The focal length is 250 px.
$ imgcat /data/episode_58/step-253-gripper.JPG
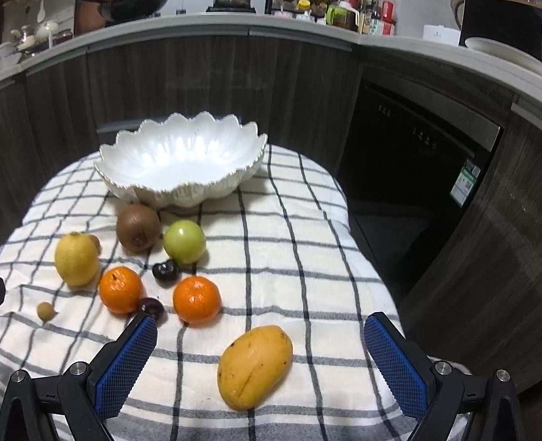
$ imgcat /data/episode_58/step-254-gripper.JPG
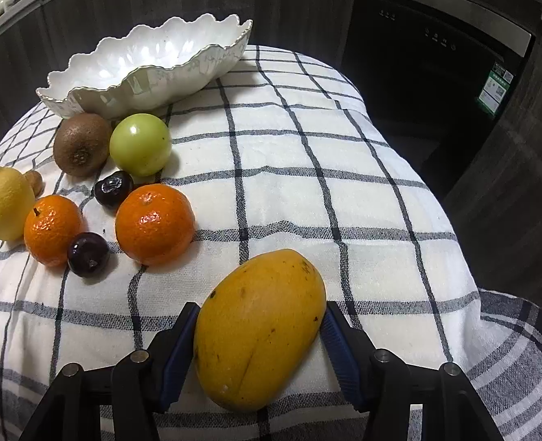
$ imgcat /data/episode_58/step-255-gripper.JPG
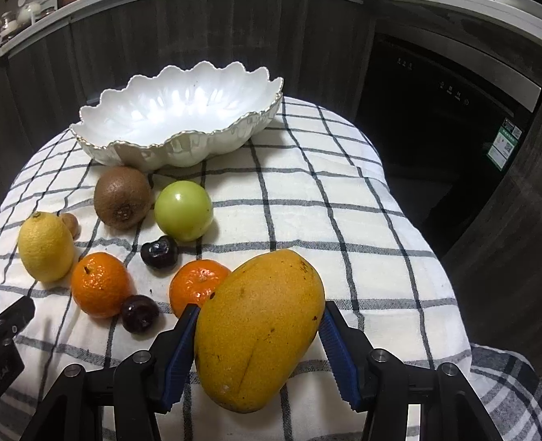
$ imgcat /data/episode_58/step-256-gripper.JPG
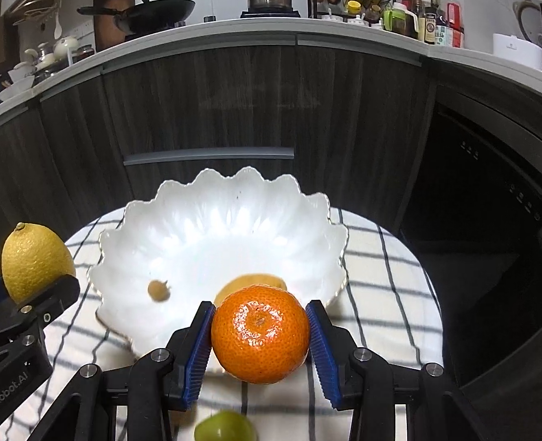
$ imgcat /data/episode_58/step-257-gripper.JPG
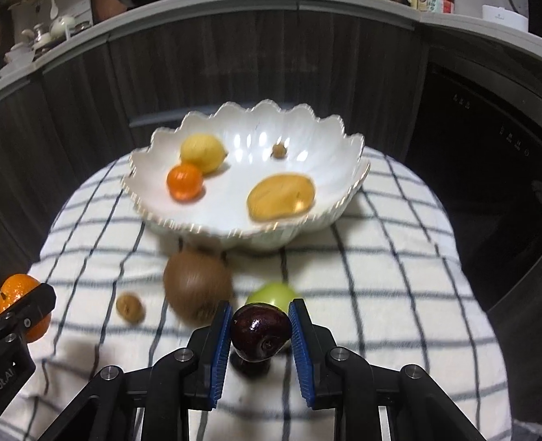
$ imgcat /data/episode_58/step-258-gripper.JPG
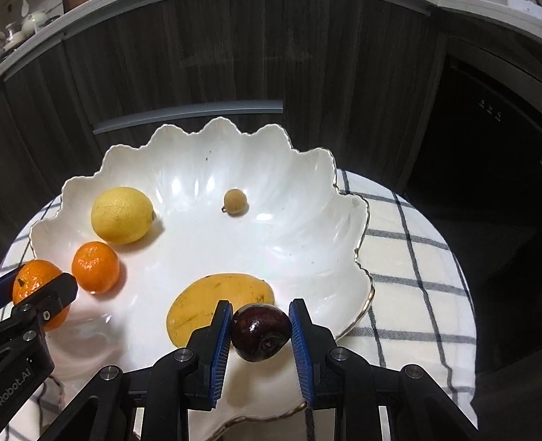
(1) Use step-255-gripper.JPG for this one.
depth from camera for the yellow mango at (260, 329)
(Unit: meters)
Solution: Roughly 0.085 metres.
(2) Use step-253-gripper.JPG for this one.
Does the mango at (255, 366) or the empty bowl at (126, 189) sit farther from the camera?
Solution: It's the empty bowl.
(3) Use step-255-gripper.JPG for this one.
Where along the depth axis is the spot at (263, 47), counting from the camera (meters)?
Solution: The depth is 0.661 metres.
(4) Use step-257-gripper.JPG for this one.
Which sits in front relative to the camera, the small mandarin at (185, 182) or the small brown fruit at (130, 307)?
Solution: Going with the small brown fruit.
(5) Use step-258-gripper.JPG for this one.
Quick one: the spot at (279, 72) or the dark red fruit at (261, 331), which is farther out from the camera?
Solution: Farther: the spot at (279, 72)
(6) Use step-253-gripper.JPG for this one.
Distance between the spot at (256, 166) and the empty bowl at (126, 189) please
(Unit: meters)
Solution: Roughly 0.183 metres.
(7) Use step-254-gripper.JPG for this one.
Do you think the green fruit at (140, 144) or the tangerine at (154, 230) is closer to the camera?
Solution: It's the tangerine.
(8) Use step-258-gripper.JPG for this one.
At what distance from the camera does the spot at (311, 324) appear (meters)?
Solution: 0.091 metres, roughly.
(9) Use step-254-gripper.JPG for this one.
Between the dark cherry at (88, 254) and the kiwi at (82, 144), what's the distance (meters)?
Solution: approx 0.098 metres
